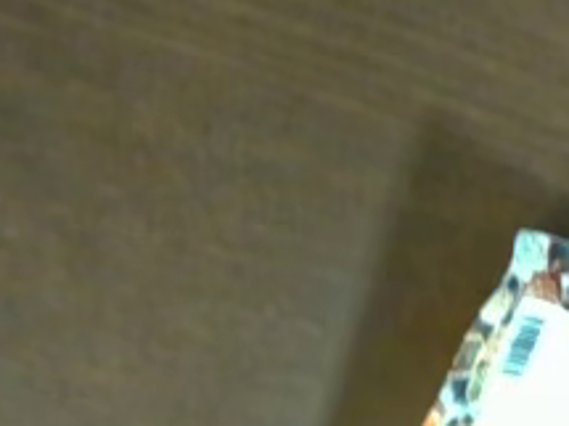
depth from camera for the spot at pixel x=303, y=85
Approximately 29.8 centimetres.
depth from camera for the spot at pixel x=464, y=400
Approximately 28.8 centimetres.
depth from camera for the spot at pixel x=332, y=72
Approximately 29.8 centimetres.
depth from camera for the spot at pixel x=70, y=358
Approximately 30.4 centimetres.
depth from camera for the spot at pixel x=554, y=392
Approximately 29.5 centimetres.
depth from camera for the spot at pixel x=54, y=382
Approximately 30.5 centimetres.
